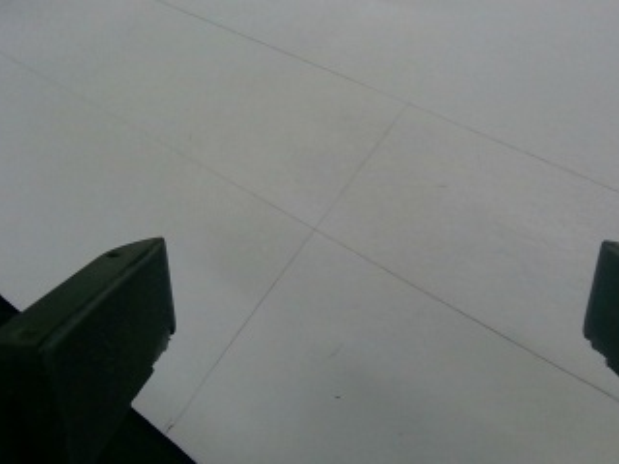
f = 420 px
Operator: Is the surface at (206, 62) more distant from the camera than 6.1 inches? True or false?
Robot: True.
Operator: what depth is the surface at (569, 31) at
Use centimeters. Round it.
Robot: 24 centimeters.
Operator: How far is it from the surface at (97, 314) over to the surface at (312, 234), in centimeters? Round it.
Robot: 14 centimeters.
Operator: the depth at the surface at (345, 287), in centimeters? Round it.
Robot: 19 centimeters.
